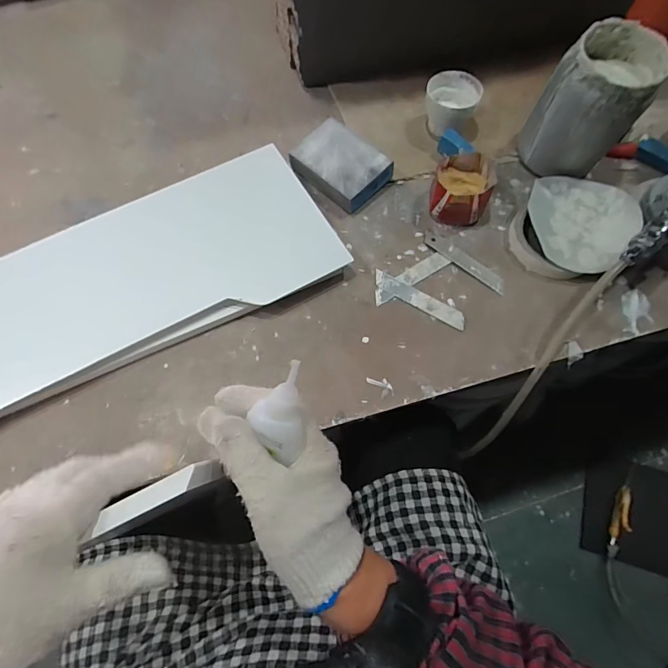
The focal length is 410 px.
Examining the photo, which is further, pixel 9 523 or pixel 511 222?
pixel 511 222

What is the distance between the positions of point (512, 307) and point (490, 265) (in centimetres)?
5.1

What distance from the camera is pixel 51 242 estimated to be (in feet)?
1.344

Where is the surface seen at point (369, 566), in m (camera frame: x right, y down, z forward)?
(0.022, 0.146, 0.258)

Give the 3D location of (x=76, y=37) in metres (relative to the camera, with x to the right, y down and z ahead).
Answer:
(-0.357, -0.412, 0.570)

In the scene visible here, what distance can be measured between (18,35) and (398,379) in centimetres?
71.7

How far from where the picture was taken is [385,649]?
0.241 metres

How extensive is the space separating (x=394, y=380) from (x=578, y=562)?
3.437ft

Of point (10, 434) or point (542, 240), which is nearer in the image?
point (10, 434)

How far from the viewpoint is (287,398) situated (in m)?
0.234

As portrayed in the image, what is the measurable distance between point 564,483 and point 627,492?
6.05 inches

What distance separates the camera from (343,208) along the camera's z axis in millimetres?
459

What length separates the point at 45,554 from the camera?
0.211m

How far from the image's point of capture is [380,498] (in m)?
0.419

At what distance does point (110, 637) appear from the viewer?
37.7 cm

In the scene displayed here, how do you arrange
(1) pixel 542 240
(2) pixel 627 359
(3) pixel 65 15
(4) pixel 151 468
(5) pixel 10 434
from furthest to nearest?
(2) pixel 627 359 → (3) pixel 65 15 → (1) pixel 542 240 → (5) pixel 10 434 → (4) pixel 151 468

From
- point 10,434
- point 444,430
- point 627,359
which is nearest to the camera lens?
point 10,434

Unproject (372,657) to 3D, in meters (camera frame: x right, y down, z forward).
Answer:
(0.023, 0.194, 0.246)

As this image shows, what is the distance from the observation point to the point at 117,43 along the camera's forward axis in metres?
0.563

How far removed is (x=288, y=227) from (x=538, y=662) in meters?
0.403

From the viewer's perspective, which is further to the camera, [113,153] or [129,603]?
[113,153]

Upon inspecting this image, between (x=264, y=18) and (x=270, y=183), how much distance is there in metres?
0.319

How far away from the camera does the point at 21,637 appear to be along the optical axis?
19.8 centimetres
